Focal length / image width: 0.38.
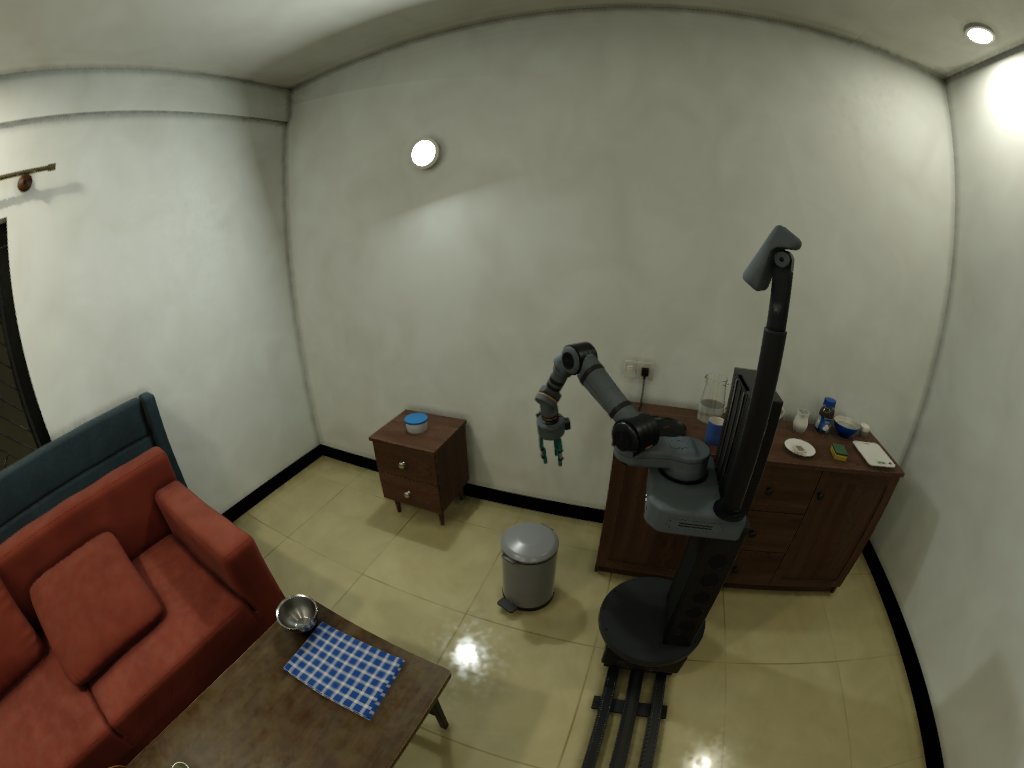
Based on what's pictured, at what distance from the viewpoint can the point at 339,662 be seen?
2.957 ft

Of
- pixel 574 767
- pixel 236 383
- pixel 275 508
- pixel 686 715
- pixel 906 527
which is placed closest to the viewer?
pixel 574 767

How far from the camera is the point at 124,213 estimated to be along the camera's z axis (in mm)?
1122

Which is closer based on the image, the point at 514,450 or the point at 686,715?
the point at 686,715

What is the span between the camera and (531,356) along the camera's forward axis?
1.961m

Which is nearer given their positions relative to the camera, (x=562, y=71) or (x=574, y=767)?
(x=574, y=767)

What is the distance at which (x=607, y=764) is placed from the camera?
884 millimetres

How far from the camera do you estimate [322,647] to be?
941mm

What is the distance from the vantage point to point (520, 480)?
7.425 feet

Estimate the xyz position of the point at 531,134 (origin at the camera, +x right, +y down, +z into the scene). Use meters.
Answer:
(0.090, -1.149, 1.557)

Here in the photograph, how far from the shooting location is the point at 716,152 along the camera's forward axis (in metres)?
1.320

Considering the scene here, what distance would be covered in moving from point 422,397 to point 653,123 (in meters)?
1.904

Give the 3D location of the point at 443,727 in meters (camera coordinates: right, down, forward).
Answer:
(-0.251, 1.258, 1.035)

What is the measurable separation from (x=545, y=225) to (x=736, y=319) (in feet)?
3.191

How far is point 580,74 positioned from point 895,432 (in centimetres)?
240.5

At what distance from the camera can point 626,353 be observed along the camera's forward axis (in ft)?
5.873

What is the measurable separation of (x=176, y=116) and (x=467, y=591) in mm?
2970

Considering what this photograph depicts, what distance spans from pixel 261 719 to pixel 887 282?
2.896m

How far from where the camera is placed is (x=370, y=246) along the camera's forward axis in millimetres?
2047

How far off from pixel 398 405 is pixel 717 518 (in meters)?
1.971

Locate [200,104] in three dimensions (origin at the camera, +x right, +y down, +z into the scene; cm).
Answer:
(-173.3, -155.5, 128.7)

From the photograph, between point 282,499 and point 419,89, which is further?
point 282,499

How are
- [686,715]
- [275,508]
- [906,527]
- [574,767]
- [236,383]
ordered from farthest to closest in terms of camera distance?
1. [275,508]
2. [236,383]
3. [906,527]
4. [686,715]
5. [574,767]
